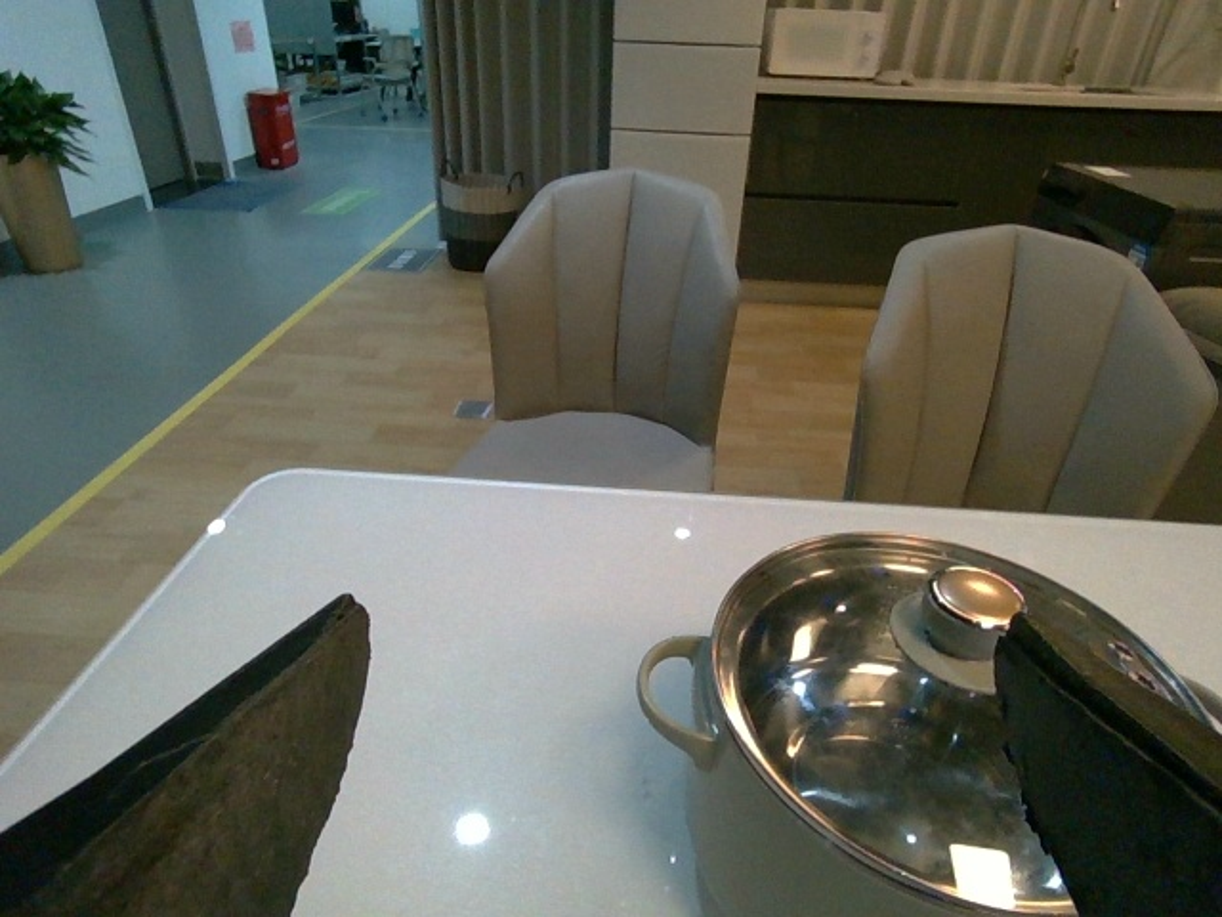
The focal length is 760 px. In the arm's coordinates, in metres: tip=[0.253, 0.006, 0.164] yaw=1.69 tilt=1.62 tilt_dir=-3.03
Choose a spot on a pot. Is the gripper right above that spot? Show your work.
Pot: at (802, 803)
Spot straight below the gripper: below the picture
Error right in the picture ≈ 0.080 m
Error up in the picture ≈ 0.141 m
Picture right, in the arm's axes = (cos(yaw), sin(yaw)) = (cos(1.69), sin(1.69)) = (-0.119, 0.993)
Picture up, in the arm's axes = (-sin(yaw), cos(yaw)) = (-0.993, -0.119)
Move = error right * picture right + error up * picture up = 0.080 * (-0.119, 0.993) + 0.141 * (-0.993, -0.119) = (-0.150, 0.063) m
New position = tip + move = (0.253, 0.006) + (-0.150, 0.063) = (0.103, 0.069) m
Length of the move = sqrt((-0.150)^2 + 0.063^2) = 0.163 m
Lined up (within 0.02 m)? 0.163 >= 0.02, so no
